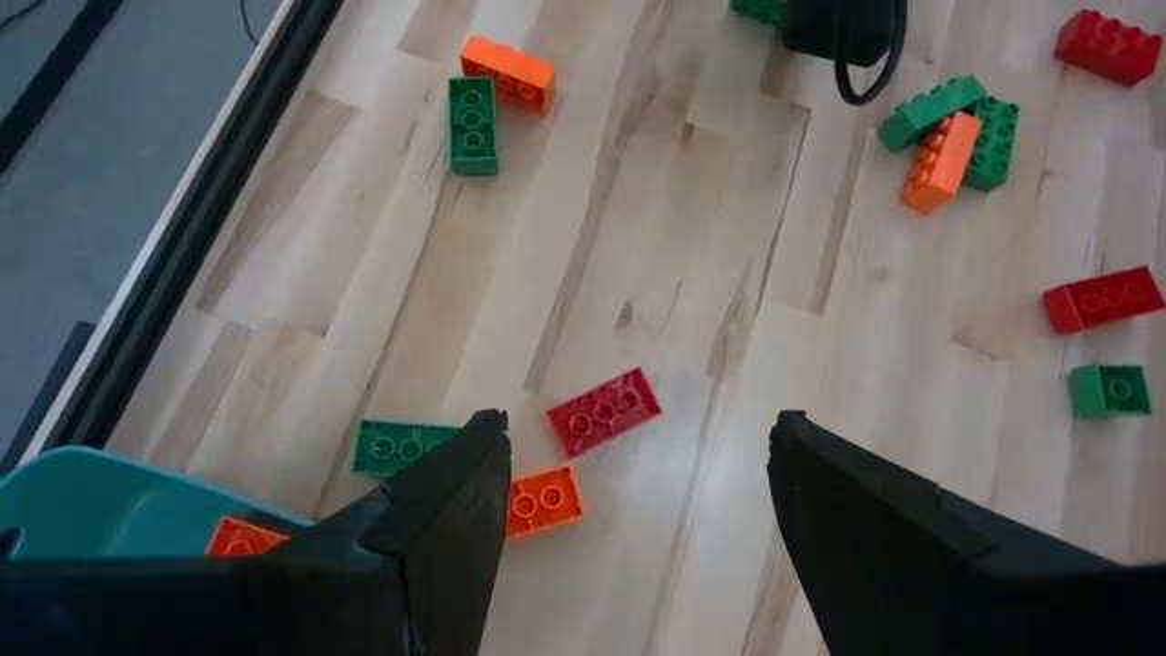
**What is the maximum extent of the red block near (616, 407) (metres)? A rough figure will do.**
0.06 meters

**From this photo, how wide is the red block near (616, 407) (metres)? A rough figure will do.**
0.03 meters

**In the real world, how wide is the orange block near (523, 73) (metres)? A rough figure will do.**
0.03 meters

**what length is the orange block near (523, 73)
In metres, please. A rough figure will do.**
0.07 meters

